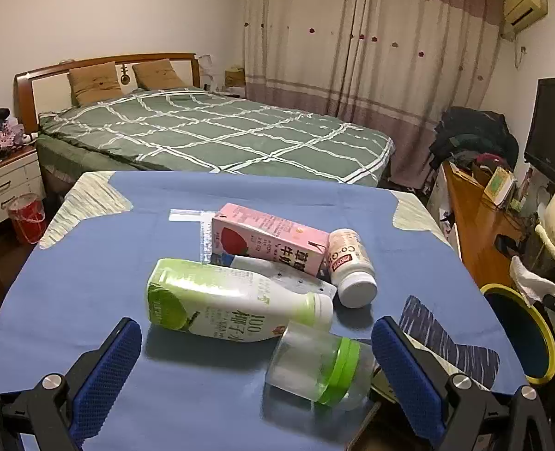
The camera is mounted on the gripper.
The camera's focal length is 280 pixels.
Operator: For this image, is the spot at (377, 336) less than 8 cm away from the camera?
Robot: Nope.
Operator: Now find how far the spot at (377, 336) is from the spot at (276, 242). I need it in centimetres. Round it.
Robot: Approximately 19 cm.
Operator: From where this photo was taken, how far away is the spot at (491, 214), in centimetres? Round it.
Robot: Approximately 117 cm.
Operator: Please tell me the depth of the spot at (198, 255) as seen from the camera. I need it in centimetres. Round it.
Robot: Approximately 32 cm.
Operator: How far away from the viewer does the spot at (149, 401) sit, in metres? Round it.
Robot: Approximately 0.17 m.
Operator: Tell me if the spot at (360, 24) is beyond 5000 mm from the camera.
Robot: Nope.
